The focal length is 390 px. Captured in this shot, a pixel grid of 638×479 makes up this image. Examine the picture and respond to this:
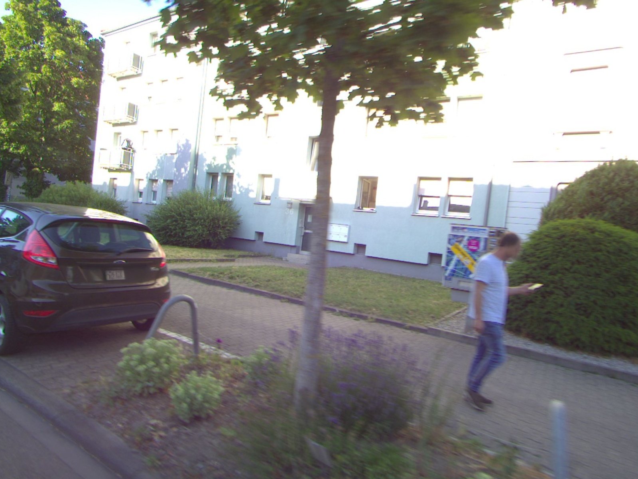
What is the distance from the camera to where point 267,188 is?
19.1m

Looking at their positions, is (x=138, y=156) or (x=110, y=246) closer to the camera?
(x=110, y=246)

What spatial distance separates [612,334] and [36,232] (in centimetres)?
741

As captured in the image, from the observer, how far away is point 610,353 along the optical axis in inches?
225

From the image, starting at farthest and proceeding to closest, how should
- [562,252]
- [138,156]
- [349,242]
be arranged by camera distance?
[138,156] → [349,242] → [562,252]

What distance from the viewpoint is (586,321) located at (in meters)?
5.72

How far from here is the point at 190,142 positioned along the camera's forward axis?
21.2 meters

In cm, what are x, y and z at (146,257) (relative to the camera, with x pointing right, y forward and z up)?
(-193, 451, -19)

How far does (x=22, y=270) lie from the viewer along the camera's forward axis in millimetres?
3847

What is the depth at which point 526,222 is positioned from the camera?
12335mm

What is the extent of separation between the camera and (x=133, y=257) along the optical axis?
14.5 ft

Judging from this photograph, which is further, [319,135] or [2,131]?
[2,131]

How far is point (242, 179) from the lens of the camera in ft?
63.8

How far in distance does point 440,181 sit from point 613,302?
902 cm

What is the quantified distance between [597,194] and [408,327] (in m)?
5.42

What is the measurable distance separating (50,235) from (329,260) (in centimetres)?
306

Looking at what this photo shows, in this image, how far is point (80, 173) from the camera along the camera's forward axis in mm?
30526

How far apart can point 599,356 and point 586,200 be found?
4050mm

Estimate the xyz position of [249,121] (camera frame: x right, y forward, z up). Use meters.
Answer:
(-0.57, 3.34, 0.94)

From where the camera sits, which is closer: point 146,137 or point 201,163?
point 201,163

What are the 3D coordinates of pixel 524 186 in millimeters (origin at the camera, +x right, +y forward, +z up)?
(6647, 12420, 1657)

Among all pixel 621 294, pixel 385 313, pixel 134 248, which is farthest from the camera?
pixel 385 313

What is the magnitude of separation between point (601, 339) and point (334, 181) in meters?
5.39
